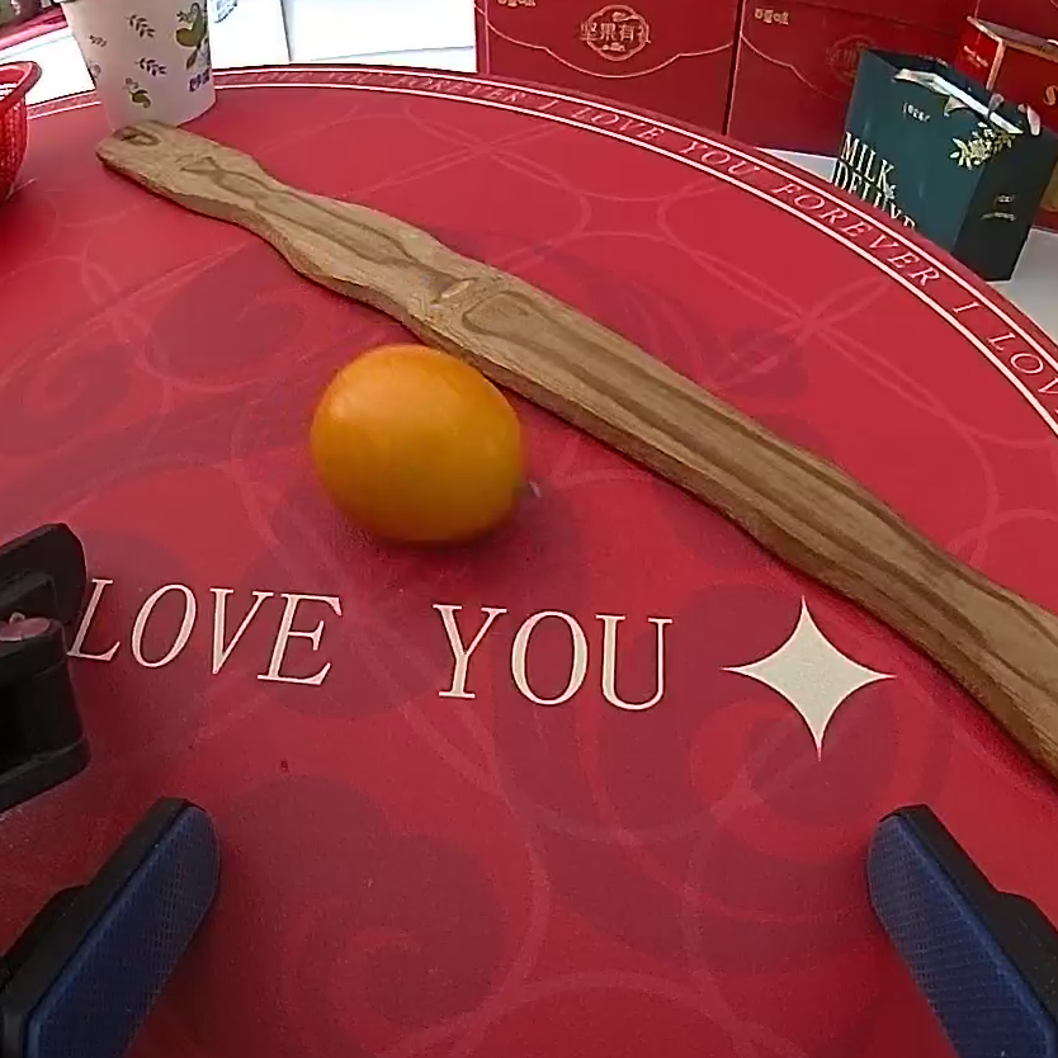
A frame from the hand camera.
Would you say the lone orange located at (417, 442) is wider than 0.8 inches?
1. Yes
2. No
1

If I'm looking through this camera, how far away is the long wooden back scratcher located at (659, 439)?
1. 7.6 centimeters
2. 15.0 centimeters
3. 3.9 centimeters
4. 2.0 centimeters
2

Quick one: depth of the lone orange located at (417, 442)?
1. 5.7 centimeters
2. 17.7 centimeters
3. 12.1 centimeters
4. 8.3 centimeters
3

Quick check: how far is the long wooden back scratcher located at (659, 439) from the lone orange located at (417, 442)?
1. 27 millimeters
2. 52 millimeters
2

